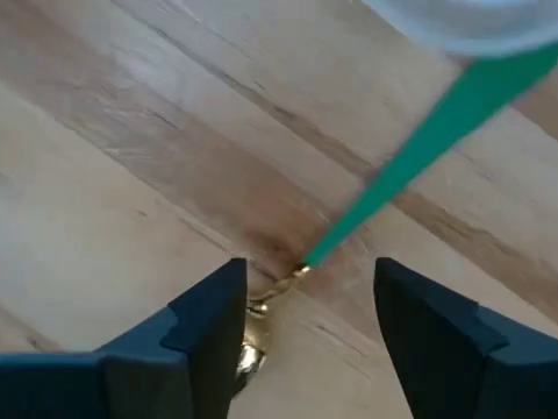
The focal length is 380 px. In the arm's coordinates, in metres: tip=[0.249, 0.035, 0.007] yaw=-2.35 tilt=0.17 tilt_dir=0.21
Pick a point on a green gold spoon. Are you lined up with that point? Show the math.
Green gold spoon: pixel (431, 137)
Where the gripper would land: (317, 249)
Offset right in the picture ≈ 0.034 m
Offset up in the picture ≈ 0.038 m
Picture right, in the arm's axes = (cos(yaw), sin(yaw)) = (cos(-2.35), sin(-2.35)) = (-0.703, -0.711)
Picture up, in the arm's axes = (-sin(yaw), cos(yaw)) = (0.711, -0.703)
Move = offset right × picture right + offset up × picture up = 0.034 × (-0.703, -0.711) + 0.038 × (0.711, -0.703) = (0.003, -0.051) m
New position = tip + move = (0.249, 0.035) + (0.003, -0.051) = (0.252, -0.016) m
Distance to move = √(0.003² + (-0.051)²) = 0.051 m
Lined up (within 0.02 m)? 0.051 ≥ 0.02, so no
